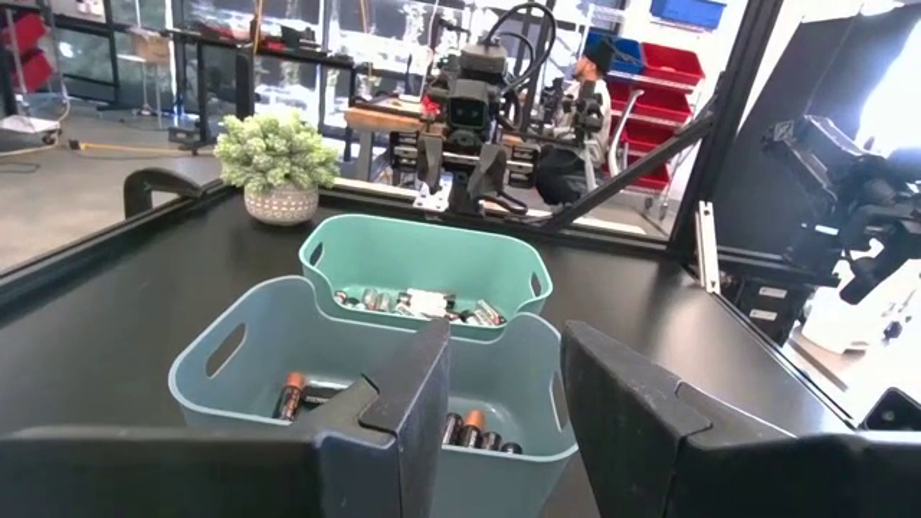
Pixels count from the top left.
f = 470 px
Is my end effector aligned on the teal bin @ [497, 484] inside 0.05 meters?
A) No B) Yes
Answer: A) No
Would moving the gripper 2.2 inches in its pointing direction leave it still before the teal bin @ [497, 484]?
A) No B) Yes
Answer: B) Yes
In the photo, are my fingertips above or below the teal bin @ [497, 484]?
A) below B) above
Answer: B) above
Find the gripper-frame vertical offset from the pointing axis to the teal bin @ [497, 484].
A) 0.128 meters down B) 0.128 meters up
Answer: A) 0.128 meters down
